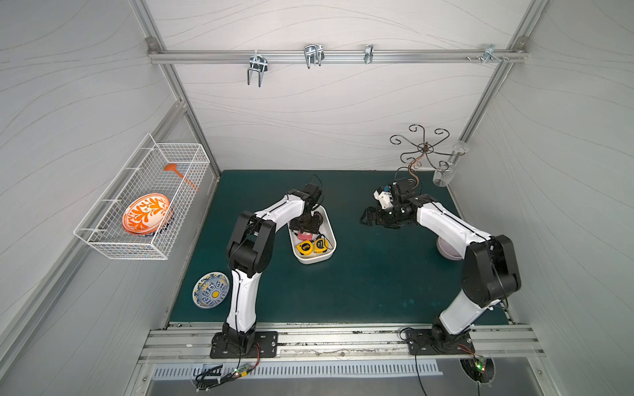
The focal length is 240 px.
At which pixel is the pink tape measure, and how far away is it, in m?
(302, 235), 0.974 m
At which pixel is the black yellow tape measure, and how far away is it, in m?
(321, 245), 0.943 m
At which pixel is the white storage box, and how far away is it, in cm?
(326, 230), 100.7 cm
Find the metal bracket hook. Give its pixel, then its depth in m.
(489, 55), 0.784 m
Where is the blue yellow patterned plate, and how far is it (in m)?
(214, 288), 0.848 m
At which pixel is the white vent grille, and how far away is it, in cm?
(334, 368), 71.4 cm
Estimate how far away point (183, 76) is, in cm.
88.0
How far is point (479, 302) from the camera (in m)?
0.487
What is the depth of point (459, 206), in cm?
116.5
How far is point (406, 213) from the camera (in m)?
0.671
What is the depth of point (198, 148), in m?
0.752
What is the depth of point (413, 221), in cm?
67.1
